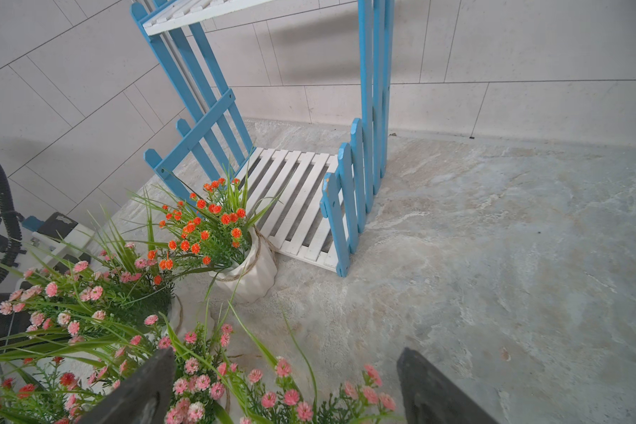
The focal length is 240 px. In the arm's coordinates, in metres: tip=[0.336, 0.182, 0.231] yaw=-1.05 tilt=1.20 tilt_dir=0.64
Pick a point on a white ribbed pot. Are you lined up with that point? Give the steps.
White ribbed pot: pixel (252, 275)
Spot straight below the gripper: (346, 413)
Offset right in the image ~ -0.097 m
Offset up in the image ~ 0.135 m
Image right, in the arm's axes = (cos(yaw), sin(yaw)) = (cos(-1.05), sin(-1.05)) = (0.498, -0.867)
Image up, in the arm's axes = (-sin(yaw), cos(yaw)) = (0.867, 0.498)
Move = offset right * image right + offset up * image up = -0.097 * (0.498, -0.867) + 0.135 * (0.867, 0.498) = (0.069, 0.151) m
New position = tip + move = (0.336, 0.182) + (0.069, 0.151) = (0.405, 0.333) m
Distance to move = sqrt(0.069**2 + 0.151**2) = 0.166 m
Lined up (within 0.02 m)? 0.166 >= 0.02, so no
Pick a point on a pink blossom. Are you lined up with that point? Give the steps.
Pink blossom: pixel (292, 396)
Spot straight below the gripper: (346, 413)
Offset right in the image ~ -0.018 m
Offset up in the image ~ -0.003 m
Image right, in the arm's axes = (cos(yaw), sin(yaw)) = (cos(-1.05), sin(-1.05)) = (0.498, -0.867)
Image up, in the arm's axes = (-sin(yaw), cos(yaw)) = (0.867, 0.498)
Move = offset right * image right + offset up * image up = -0.018 * (0.498, -0.867) + (-0.003) * (0.867, 0.498) = (-0.012, 0.014) m
New position = tip + move = (0.336, 0.182) + (-0.012, 0.014) = (0.324, 0.196) m
Distance to move = sqrt((-0.012)**2 + 0.014**2) = 0.018 m
Lined up (within 0.02 m)? 0.018 < 0.02, so yes
